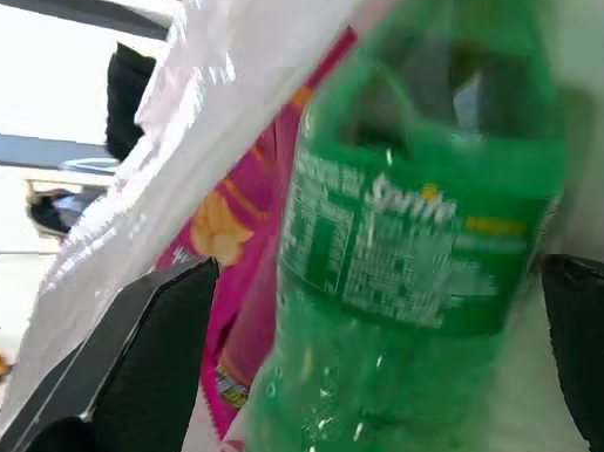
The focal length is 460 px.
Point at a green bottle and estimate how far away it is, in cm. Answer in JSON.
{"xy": [428, 173], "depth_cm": 7.8}
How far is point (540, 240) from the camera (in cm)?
9.1
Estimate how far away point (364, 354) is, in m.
0.096
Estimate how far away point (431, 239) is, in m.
0.082
